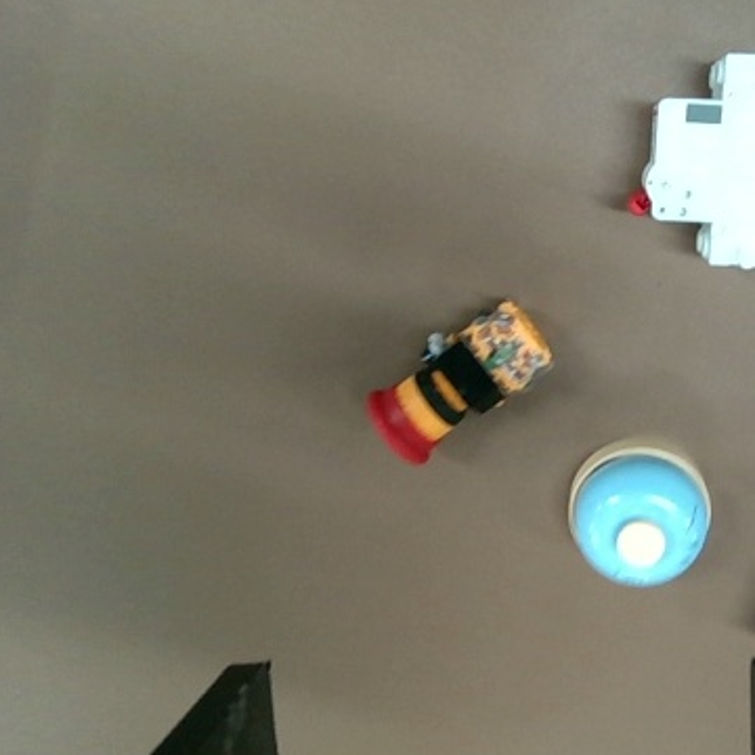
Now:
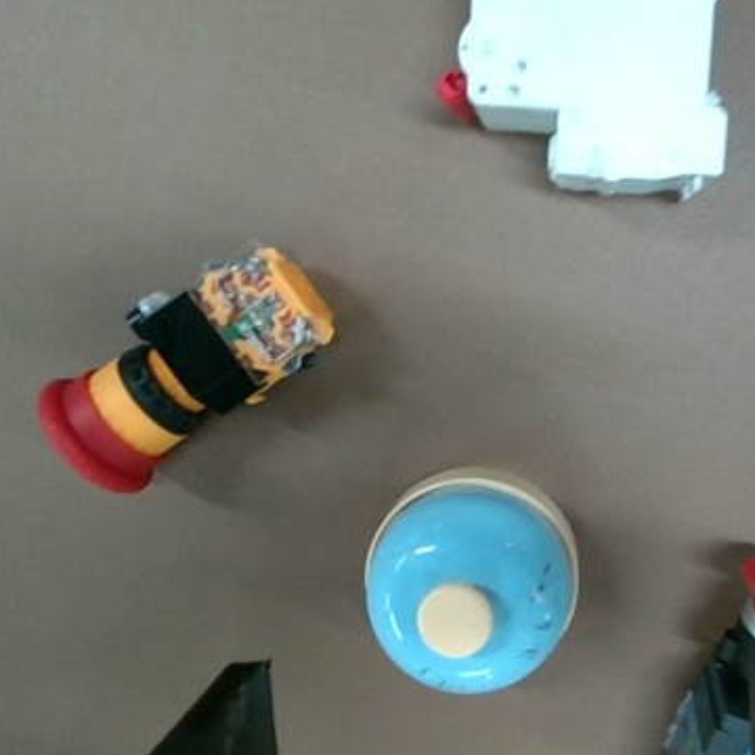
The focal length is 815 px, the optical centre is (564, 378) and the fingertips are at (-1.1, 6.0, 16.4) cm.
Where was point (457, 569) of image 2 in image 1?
[638, 512]
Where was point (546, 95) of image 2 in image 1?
[704, 212]
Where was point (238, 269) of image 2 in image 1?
[495, 324]
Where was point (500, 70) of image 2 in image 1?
[674, 197]
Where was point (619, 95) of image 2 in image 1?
[754, 213]
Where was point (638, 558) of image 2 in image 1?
[749, 495]
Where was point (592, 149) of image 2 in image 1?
[735, 250]
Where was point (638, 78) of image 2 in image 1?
out of view
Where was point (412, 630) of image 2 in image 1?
[609, 549]
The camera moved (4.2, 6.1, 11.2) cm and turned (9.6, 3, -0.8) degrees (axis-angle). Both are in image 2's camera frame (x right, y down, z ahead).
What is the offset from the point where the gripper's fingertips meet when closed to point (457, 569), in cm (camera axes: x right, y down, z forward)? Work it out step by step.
Same point in image 1: (638, 512)
Lens distortion: small
Corrected for the turn = (638, 512) rotated by (-9.6, -3, 0.8) degrees = (594, 658)
Shift in x = 594 − 457 = 137 px
Pixels from centre = 594 − 564 = 30 px
Depth = (focal length × move right − pixels from centre × move ahead) / shift = (815 × 4.2 − 30 × 11.2) / 137 = (3423 − 336) / 137 = 3087 / 137 = 22.5 cm
Right of the camera = (x − centre x) × depth / focal length = (457 − 564) × 22.5 / 815 = -3.0 cm
Down from the camera = (y − centre y) × depth / focal length = (569 − 378) × 22.5 / 815 = 5.3 cm
From the fingertips = (right, down, depth) − fingertips = (-3.0, 5.3, 22.5) − (-1.1, 6.0, 16.4) = (-1.9, -0.7, 6.1) cm
Between the fingers? no
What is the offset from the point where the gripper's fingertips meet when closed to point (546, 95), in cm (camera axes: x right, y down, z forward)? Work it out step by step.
Same point in image 1: (704, 212)
Lens distortion: small
Corrected for the turn = (704, 212) rotated by (-9.6, -3, 0.8) degrees = (659, 353)
Shift in y = 353 − 95 = 258 px
Pixels from centre = 353 − 378 = -25 px
Depth = (focal length × move down − pixels from centre × move ahead) / shift = (815 × 6.1 − (-25) × 11.2) / 258 = (4971.5 − (-280)) / 258 = 5251.5 / 258 = 20.4 cm
Right of the camera = (x − centre x) × depth / focal length = (546 − 564) × 20.4 / 815 = -0.5 cm
Down from the camera = (y − centre y) × depth / focal length = (95 − 378) × 20.4 / 815 = -7.1 cm
From the fingertips = (right, down, depth) − fingertips = (-0.5, -7.1, 20.4) − (-1.1, 6.0, 16.4) = (0.6, -13.1, 4.0) cm
Between the fingers? no
